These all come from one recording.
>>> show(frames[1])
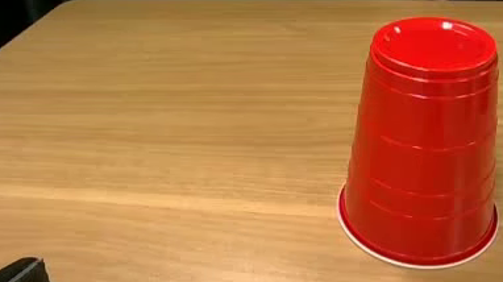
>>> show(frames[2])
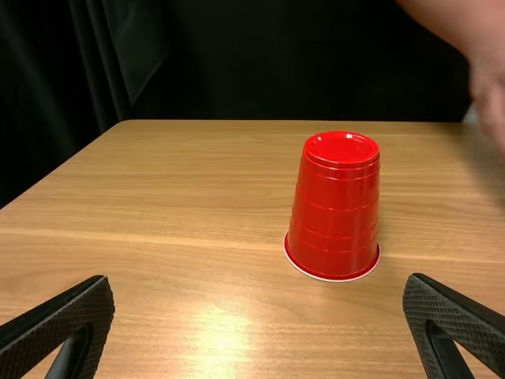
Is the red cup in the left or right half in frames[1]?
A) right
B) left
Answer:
A) right
